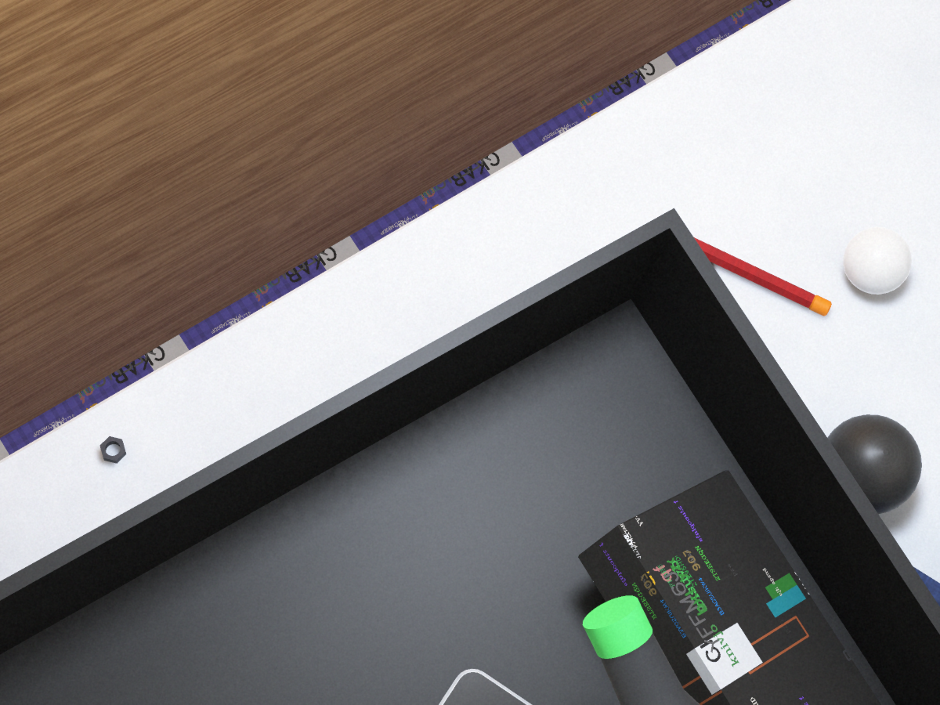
the nut located at x=109, y=442 z-depth: 1.061 metres
distance between the pencil located at x=765, y=279 and the nut located at x=109, y=442: 0.394 metres
distance camera to the pencil located at x=765, y=279: 1.124 metres
